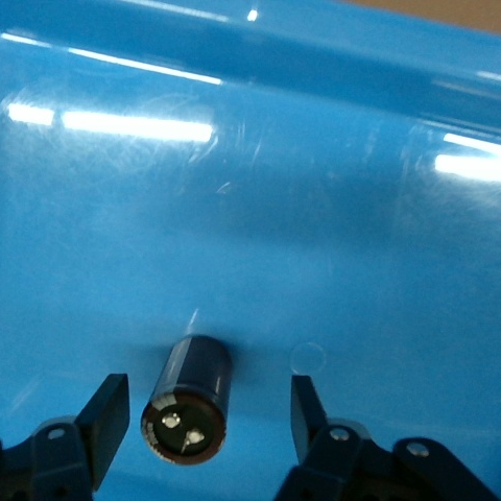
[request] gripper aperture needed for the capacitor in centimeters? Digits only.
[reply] 2.8
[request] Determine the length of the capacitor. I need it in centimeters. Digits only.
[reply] 5.1
